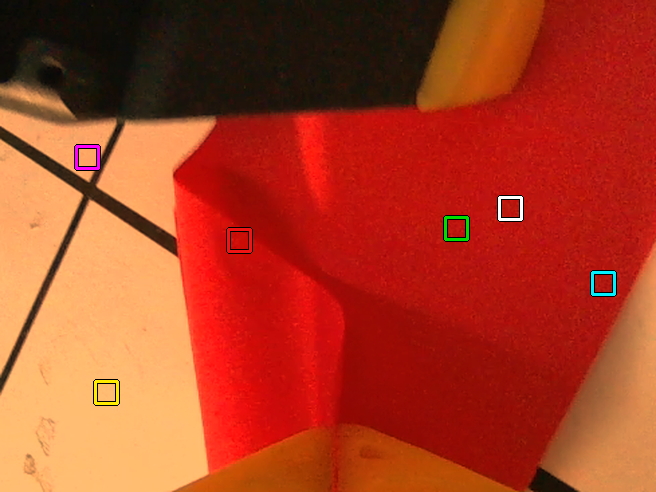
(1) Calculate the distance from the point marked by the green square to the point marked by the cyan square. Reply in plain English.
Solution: I get 0.026 m.
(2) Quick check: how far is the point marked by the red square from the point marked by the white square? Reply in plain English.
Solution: Best guess: 0.059 m.
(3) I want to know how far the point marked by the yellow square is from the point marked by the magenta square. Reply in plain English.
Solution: 0.069 m or so.
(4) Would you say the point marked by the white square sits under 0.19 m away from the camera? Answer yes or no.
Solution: yes
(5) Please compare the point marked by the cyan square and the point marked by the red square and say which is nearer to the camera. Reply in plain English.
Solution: Going with the point marked by the cyan square.
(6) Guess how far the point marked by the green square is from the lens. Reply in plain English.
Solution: 0.098 m or so.
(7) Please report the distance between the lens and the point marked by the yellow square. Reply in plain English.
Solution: Estimated at 0.133 m.
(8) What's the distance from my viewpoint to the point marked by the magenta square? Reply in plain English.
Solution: 0.157 m, roughly.
